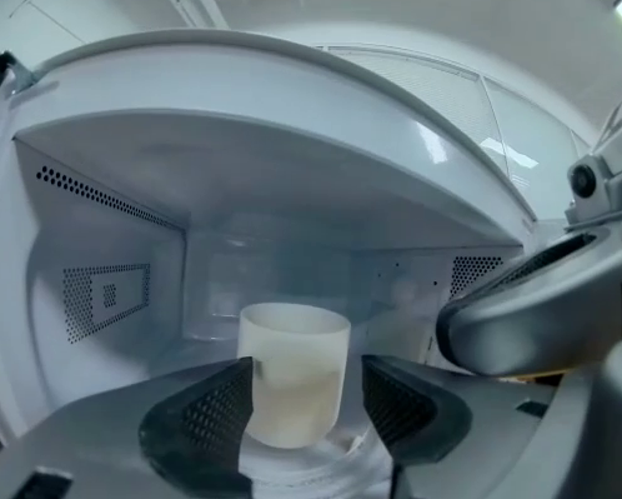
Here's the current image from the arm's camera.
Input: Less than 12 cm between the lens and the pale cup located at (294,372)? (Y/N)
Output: Y
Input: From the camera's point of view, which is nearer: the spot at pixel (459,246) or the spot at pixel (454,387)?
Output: spot at pixel (454,387)
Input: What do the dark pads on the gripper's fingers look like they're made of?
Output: Textured black rubber or plastic
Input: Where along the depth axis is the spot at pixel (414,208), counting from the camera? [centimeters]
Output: 8.6
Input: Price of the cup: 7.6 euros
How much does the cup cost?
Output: 7.6 euros
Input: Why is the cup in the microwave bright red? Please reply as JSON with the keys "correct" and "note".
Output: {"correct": false, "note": "The cup is not bright red; it is a pale, off-white colour."}
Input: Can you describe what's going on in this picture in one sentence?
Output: A robotic gripper with dark textured pads is reaching into an open white microwave, with a pale cup between its fingers.
